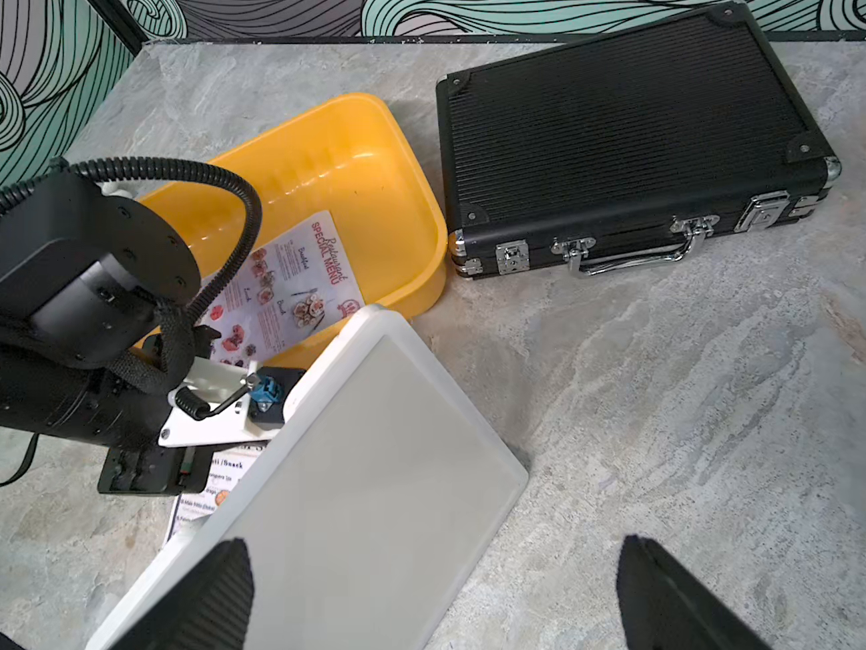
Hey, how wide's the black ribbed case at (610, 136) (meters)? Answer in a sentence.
Edge to edge, the black ribbed case at (610, 136) spans 0.207 meters.
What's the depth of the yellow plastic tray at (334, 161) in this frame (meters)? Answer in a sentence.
The range from the camera to the yellow plastic tray at (334, 161) is 0.513 meters.
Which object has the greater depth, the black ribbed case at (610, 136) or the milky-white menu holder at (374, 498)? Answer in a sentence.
Between the black ribbed case at (610, 136) and the milky-white menu holder at (374, 498), the greater distance from the camera belongs to the black ribbed case.
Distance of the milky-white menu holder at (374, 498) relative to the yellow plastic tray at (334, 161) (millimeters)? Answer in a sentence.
The real-world distance between the yellow plastic tray at (334, 161) and the milky-white menu holder at (374, 498) is approximately 383 millimeters.
